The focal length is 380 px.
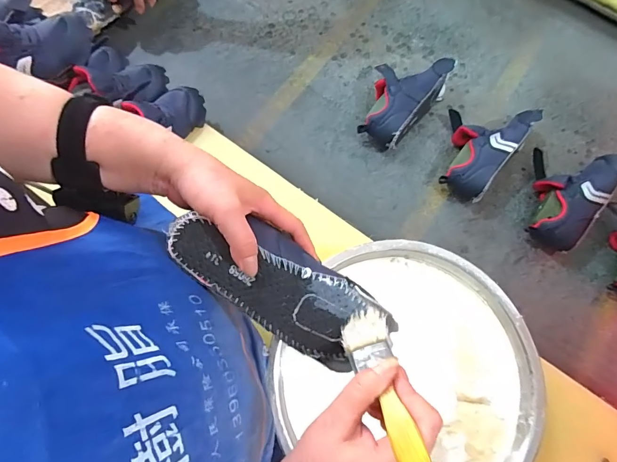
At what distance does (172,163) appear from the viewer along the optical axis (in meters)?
0.302

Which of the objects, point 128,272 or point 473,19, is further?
point 473,19

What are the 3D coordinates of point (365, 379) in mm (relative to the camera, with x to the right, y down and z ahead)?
(41, 107, 272)

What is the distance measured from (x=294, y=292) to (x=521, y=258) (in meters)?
0.524

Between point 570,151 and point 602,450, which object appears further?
point 570,151

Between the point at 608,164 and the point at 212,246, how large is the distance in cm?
70.4

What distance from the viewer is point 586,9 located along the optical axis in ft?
2.679

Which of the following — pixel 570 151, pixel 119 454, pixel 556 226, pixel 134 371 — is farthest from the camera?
pixel 570 151

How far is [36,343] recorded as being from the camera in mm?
165

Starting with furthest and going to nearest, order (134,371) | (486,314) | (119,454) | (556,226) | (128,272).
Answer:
(556,226)
(486,314)
(128,272)
(134,371)
(119,454)

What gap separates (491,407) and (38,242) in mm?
522

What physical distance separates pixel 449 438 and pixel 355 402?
0.930 feet

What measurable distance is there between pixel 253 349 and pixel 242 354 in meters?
0.047

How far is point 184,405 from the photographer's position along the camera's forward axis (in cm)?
23.4

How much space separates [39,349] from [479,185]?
645 millimetres

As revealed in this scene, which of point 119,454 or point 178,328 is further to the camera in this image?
point 178,328

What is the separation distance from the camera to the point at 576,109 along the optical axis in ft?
2.523

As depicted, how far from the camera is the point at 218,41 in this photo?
2.532 ft

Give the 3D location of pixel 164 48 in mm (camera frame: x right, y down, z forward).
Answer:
(-287, -366, 751)

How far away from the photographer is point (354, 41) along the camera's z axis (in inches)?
30.92

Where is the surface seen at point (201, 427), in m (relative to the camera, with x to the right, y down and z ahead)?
(-0.069, 0.126, 0.241)

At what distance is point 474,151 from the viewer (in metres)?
0.657

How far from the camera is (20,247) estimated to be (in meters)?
0.186
